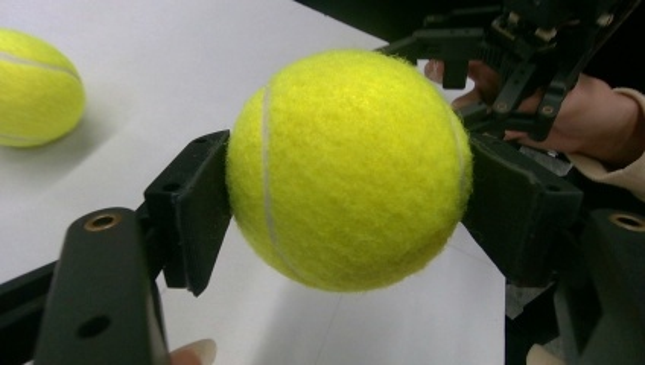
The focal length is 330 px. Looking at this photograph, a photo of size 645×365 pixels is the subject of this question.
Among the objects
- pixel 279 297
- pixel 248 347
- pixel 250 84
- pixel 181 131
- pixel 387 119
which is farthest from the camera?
pixel 250 84

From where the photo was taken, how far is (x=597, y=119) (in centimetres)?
23.2

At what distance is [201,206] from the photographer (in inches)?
2.80

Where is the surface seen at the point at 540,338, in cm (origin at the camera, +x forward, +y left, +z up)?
(46.6, -31.1, -22.2)

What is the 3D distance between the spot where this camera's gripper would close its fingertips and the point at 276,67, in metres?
0.256

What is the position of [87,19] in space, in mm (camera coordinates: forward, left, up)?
(303, 218, 152)

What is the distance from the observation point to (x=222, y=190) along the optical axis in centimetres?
8.5

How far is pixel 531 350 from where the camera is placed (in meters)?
0.352

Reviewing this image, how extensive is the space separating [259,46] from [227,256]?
9.42 inches

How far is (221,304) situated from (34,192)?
0.431 feet

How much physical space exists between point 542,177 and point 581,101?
20.7 centimetres

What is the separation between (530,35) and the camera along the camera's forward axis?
0.690 feet

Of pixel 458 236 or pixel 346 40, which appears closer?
pixel 458 236

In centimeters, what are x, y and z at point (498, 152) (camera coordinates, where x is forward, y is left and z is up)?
(7.6, -4.1, 0.7)

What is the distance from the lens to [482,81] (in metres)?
0.258

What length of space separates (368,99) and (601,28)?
8.86 inches

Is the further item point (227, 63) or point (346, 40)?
point (346, 40)

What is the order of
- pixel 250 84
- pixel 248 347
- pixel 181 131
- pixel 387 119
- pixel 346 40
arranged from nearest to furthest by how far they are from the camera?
pixel 387 119, pixel 248 347, pixel 181 131, pixel 250 84, pixel 346 40

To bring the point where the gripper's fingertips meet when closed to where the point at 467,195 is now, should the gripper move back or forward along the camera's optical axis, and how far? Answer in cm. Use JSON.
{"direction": "back", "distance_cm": 3.0}

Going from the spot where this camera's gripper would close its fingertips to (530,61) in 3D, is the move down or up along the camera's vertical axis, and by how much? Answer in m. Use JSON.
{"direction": "up", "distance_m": 0.071}

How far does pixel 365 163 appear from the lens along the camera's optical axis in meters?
0.063

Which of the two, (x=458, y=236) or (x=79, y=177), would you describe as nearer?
(x=79, y=177)

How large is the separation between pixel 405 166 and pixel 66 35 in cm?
34.5

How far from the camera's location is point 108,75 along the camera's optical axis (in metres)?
0.267

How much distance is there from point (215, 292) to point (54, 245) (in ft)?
0.300

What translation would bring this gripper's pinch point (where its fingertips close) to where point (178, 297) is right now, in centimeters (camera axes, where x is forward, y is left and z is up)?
(7.3, 8.4, -6.8)

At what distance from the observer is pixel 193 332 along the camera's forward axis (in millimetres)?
173
